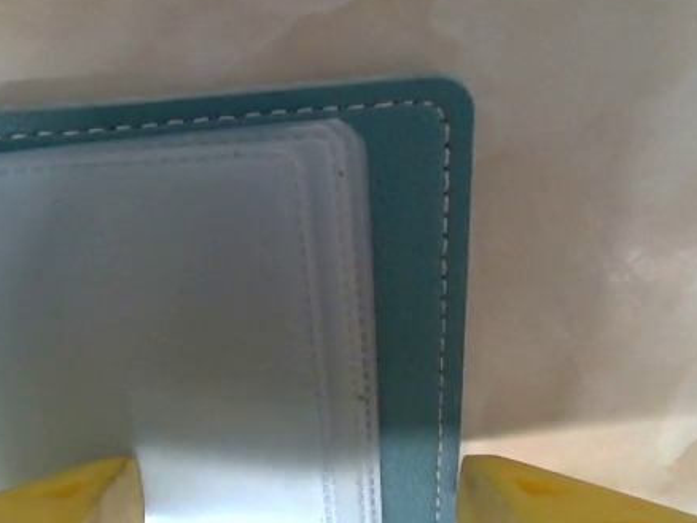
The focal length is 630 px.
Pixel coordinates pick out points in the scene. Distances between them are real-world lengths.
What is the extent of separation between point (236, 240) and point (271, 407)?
0.028 m

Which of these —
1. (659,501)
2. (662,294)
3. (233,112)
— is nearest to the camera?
(233,112)

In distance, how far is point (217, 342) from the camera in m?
0.087

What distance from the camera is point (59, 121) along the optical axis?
2.83 inches

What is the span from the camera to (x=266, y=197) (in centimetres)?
7.9

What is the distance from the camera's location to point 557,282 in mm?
93

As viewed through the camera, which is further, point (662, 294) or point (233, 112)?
point (662, 294)

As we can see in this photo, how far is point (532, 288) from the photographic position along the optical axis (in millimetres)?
93

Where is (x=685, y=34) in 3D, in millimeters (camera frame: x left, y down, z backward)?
(-41, -28, -79)

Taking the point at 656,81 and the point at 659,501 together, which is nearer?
the point at 656,81

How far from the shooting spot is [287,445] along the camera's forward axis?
0.318ft

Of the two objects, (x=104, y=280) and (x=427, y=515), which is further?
(x=427, y=515)

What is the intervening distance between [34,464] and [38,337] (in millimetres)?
24

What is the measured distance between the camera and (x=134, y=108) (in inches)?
2.86

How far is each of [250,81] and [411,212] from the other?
27 millimetres

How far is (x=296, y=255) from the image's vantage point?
0.083m

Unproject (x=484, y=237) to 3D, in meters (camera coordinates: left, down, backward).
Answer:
(-0.019, -0.003, -0.088)

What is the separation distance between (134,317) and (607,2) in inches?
2.82

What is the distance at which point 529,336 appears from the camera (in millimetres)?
96

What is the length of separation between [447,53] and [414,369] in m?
0.045

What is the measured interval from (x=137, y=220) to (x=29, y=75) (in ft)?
0.069

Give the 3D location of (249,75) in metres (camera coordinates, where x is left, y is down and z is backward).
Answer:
(0.012, -0.022, -0.073)

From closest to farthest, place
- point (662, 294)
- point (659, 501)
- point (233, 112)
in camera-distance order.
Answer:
point (233, 112)
point (662, 294)
point (659, 501)
